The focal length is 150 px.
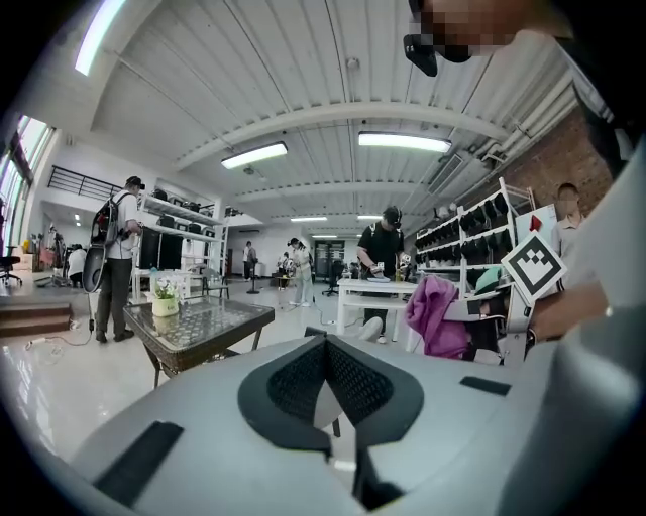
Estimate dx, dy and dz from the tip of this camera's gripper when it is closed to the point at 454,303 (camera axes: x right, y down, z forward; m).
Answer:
(0.185, 0.012, 0.067)

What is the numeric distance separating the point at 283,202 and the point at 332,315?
11.823 ft

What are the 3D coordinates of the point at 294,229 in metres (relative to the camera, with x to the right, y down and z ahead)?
(-1.006, -1.049, 5.240)

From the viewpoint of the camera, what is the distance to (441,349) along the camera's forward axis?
181 millimetres

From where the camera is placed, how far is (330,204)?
15.050ft

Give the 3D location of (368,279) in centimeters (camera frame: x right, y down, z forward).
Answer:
(52.1, 23.5, 166.8)

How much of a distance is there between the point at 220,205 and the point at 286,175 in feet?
6.728

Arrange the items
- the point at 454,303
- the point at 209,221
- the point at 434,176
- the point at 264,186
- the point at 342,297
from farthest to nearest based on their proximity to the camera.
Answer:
the point at 264,186 > the point at 209,221 > the point at 434,176 > the point at 342,297 > the point at 454,303

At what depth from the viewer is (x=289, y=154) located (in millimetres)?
2442

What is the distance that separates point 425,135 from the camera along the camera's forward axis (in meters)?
1.669

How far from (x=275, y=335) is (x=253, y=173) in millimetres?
2740

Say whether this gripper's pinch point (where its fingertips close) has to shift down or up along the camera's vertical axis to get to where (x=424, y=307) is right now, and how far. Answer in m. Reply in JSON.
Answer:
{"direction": "down", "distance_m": 0.026}

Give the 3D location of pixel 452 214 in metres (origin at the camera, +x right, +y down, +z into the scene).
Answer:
(2.551, -0.884, 2.392)

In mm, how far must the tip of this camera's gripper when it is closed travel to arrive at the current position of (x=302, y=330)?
2305

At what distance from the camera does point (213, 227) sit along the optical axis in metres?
3.394

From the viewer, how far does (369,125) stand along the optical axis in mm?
1715

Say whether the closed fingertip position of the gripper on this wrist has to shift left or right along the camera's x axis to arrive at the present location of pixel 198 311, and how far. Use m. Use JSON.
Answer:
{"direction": "left", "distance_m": 0.657}

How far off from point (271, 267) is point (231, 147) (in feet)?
12.958

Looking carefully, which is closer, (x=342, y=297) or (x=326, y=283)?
(x=342, y=297)

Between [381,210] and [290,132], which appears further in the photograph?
[381,210]

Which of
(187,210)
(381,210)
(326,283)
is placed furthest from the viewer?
(326,283)

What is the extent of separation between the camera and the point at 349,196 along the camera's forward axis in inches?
158.53

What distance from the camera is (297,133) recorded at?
6.385 feet

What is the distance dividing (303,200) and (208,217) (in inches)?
102.76

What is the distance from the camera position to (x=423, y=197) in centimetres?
352.8

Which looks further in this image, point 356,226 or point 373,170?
point 356,226

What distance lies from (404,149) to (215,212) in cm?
459.1
